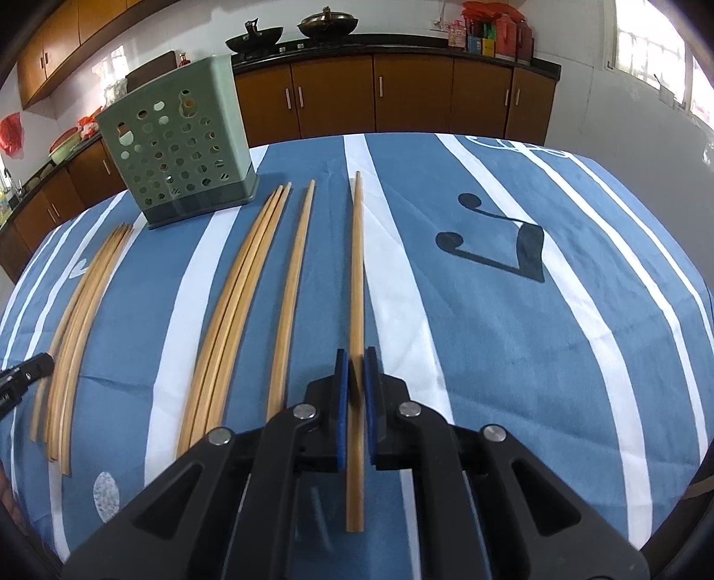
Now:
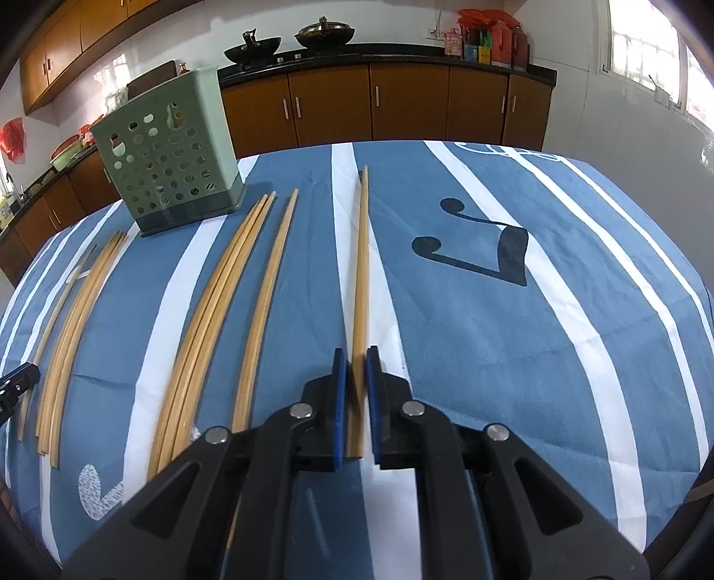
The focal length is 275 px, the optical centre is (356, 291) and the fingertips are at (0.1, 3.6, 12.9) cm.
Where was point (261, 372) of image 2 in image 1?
[293, 367]
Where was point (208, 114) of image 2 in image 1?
[223, 101]
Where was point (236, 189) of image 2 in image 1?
[249, 179]
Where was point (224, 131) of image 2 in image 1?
[237, 120]
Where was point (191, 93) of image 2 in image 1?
[206, 79]
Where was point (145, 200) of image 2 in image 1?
[154, 192]
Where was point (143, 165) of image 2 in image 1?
[153, 155]
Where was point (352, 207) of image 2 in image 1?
[370, 199]
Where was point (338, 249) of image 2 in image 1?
[361, 241]
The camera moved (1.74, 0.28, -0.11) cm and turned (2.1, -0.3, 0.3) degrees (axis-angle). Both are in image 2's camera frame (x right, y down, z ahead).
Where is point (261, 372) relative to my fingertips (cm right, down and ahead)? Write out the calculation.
Same point in image 1: (293, 367)
Lens distortion: too large to triangulate
Depth ≈ 12.9 cm
Right of the camera ≈ -4.8 cm
Down from the camera ≈ 4.1 cm
From the fingertips = (right, down, depth) − fingertips = (-4.8, 4.1, 12.9) − (0.1, 3.6, 12.9) = (-4.9, 0.5, 0.0) cm
Is that point where the fingertips would close? maybe
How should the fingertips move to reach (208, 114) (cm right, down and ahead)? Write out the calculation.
Same point in image 1: (223, 101)
Lens distortion: too large to triangulate
Depth ≈ 16.5 cm
Right of the camera ≈ -12.0 cm
Down from the camera ≈ -14.4 cm
From the fingertips = (right, down, depth) − fingertips = (-12.0, -14.4, 16.5) − (0.1, 3.6, 12.9) = (-12.1, -18.0, 3.6) cm
Is that point where the fingertips would close? no
